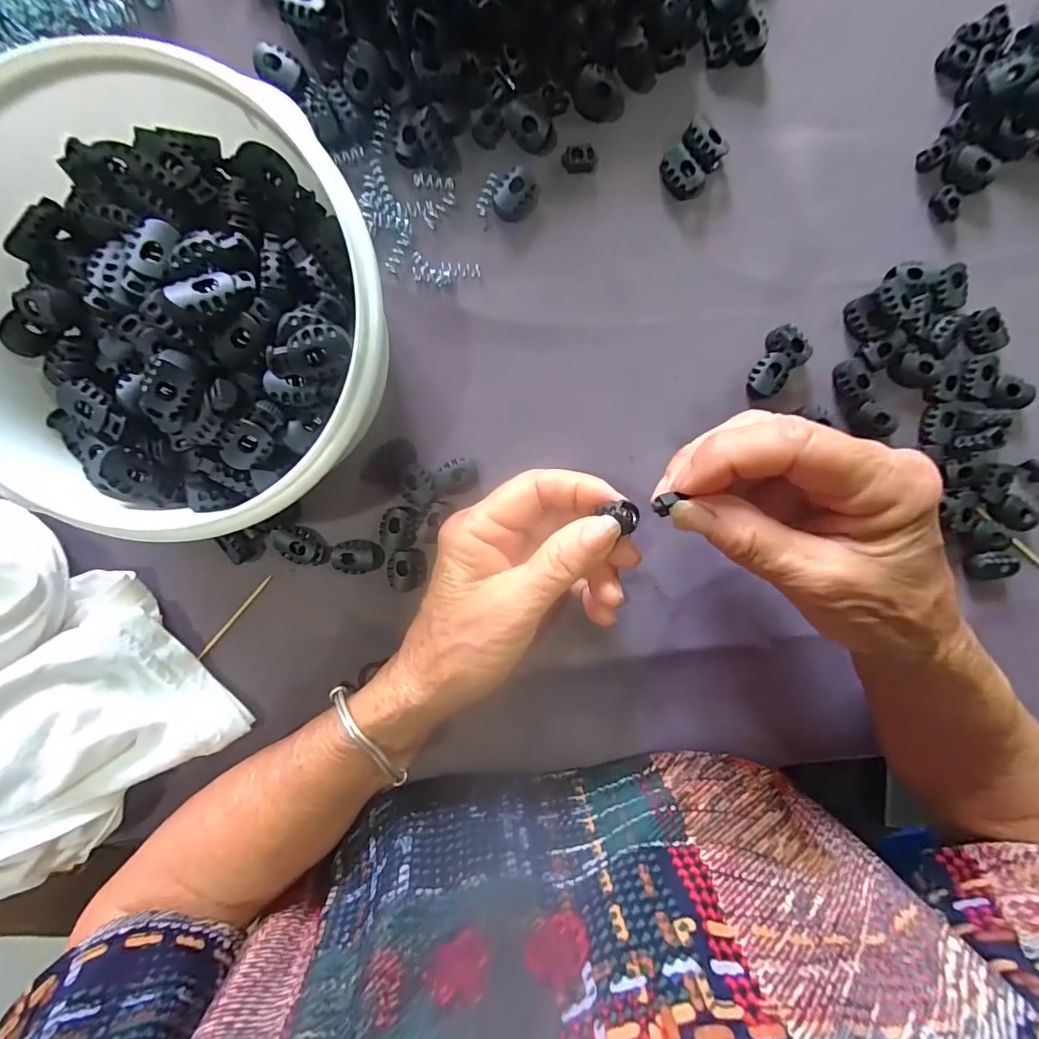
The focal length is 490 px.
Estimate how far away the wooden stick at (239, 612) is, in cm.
25.9
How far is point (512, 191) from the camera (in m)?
0.23
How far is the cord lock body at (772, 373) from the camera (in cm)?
25.0
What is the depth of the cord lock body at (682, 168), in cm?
23.5
